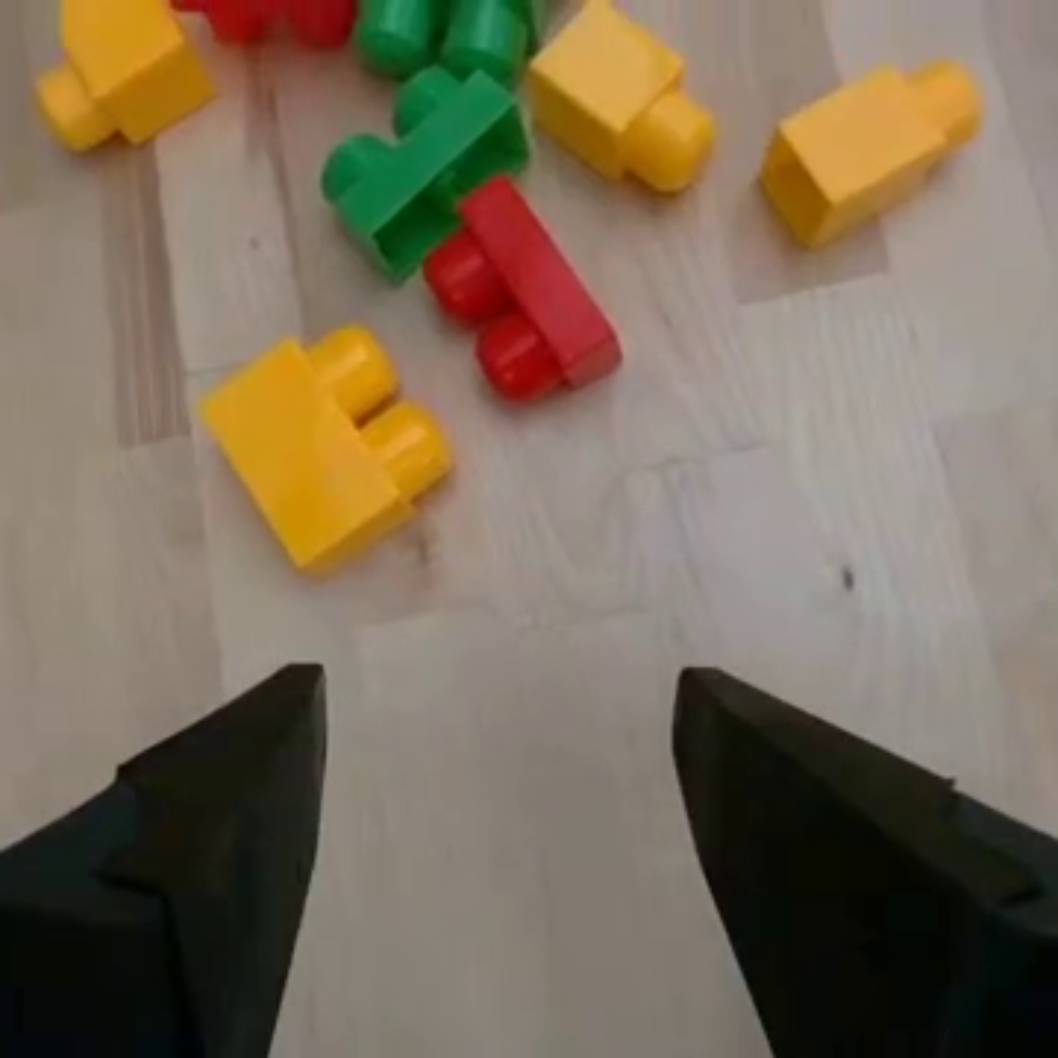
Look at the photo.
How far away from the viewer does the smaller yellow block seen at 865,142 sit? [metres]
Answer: 0.272 m.
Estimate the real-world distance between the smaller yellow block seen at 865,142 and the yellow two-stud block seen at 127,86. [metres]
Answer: 0.237 m.
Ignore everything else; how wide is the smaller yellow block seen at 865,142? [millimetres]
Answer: 37 mm.
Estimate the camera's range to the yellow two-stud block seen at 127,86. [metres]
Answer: 0.322 m.
